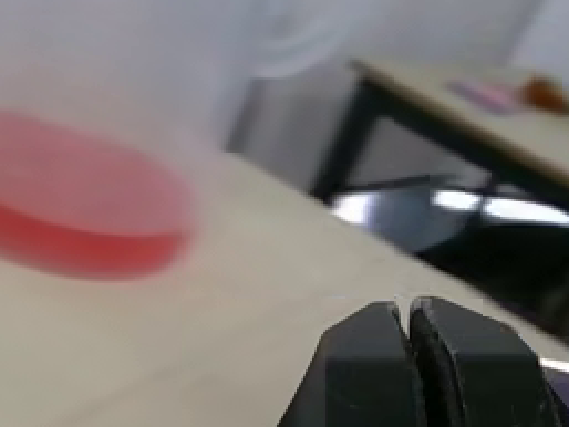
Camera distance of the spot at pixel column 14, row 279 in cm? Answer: 45.6 cm
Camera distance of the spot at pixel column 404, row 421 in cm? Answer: 6.7 cm
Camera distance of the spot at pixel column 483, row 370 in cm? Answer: 7.2 cm
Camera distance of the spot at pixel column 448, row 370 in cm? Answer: 7.3 cm
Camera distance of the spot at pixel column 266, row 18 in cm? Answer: 51.2 cm
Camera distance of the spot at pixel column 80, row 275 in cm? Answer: 48.0 cm
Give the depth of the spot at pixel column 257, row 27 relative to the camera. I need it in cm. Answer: 51.0 cm
